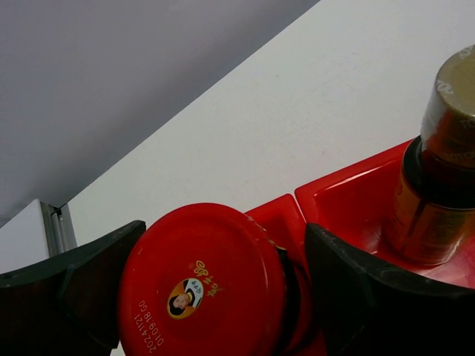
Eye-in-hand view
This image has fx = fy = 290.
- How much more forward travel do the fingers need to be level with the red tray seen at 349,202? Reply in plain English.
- Something like 1.8 centimeters.
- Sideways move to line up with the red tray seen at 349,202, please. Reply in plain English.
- My estimate is 7.4 centimeters right.
